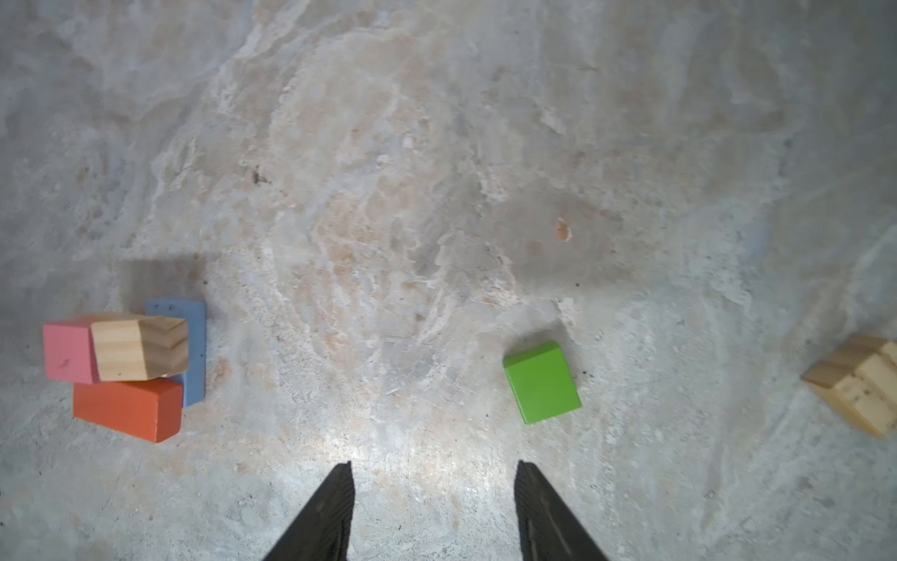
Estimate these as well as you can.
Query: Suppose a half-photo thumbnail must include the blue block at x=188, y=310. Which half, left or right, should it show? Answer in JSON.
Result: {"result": "left"}
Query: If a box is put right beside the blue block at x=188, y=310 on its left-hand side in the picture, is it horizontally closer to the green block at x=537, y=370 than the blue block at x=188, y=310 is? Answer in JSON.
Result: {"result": "no"}
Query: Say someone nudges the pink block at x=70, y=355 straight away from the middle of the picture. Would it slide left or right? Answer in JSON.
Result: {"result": "left"}
